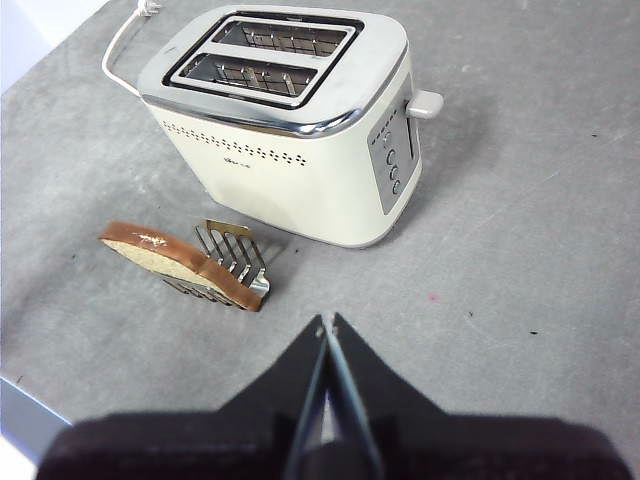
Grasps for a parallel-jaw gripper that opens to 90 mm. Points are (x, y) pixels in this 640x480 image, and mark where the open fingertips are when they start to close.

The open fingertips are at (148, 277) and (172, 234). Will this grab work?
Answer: Yes

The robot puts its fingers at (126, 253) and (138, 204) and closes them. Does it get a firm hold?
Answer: No

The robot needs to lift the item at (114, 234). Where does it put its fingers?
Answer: [[153, 279], [172, 233]]

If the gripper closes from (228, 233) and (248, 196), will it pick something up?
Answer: No

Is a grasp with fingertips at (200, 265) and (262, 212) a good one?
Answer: No

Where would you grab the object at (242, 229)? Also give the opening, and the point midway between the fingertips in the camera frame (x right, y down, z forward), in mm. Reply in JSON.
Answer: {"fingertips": [[200, 230], [265, 247]], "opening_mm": 87, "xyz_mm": [-104, 0, 489]}

